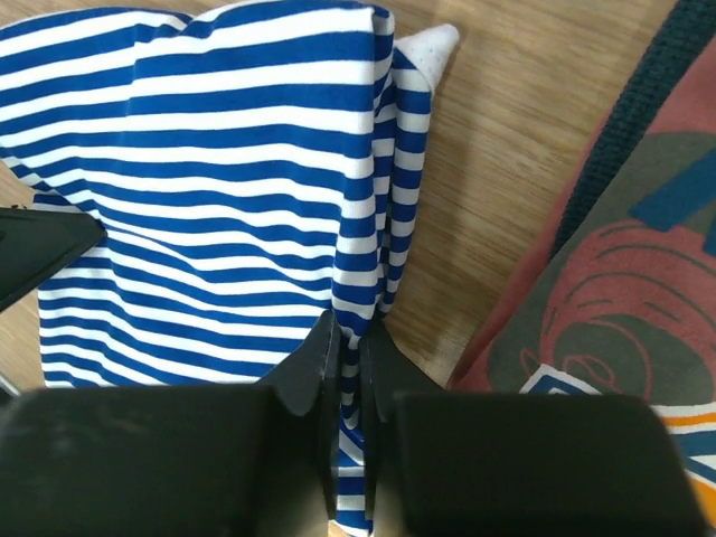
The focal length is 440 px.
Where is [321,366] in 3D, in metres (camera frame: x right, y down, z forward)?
(-0.008, 0.021, 0.093)

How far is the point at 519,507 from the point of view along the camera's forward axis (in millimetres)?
29

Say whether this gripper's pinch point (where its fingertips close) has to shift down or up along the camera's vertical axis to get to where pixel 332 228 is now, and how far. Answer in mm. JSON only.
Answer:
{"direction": "up", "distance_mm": 29}

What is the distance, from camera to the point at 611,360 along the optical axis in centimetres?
9.1

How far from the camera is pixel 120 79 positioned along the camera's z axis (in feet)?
0.46

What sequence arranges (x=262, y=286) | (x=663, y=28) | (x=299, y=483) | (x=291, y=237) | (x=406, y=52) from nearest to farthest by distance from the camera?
(x=299, y=483)
(x=663, y=28)
(x=406, y=52)
(x=291, y=237)
(x=262, y=286)

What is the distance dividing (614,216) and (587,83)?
0.120 ft

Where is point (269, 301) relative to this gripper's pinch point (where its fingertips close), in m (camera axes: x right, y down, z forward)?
(-0.029, -0.006, 0.007)

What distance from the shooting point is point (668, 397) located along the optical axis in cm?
8.8

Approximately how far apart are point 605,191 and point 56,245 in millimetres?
200

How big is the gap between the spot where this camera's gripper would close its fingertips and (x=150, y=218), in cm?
8.6

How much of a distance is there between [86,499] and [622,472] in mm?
37

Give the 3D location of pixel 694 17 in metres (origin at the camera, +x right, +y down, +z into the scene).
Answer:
(0.060, -0.045, 0.078)

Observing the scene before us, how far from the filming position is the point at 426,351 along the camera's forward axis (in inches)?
5.77

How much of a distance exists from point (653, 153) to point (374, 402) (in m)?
0.07

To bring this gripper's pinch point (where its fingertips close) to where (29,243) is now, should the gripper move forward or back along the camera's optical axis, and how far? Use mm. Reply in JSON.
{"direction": "forward", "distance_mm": 29}

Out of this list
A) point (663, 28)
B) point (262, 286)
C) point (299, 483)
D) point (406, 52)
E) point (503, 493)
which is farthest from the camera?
point (262, 286)

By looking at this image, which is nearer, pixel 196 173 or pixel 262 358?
pixel 196 173

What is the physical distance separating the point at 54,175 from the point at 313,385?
16.1 cm

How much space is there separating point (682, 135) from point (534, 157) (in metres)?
0.04

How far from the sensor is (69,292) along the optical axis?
205mm

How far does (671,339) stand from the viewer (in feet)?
0.27

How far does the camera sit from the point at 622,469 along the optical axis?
0.03 metres

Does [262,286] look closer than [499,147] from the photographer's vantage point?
No

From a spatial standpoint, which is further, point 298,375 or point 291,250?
point 291,250

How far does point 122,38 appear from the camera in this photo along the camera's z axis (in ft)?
0.44

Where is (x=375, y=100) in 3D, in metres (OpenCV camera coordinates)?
(0.004, -0.040, 0.104)
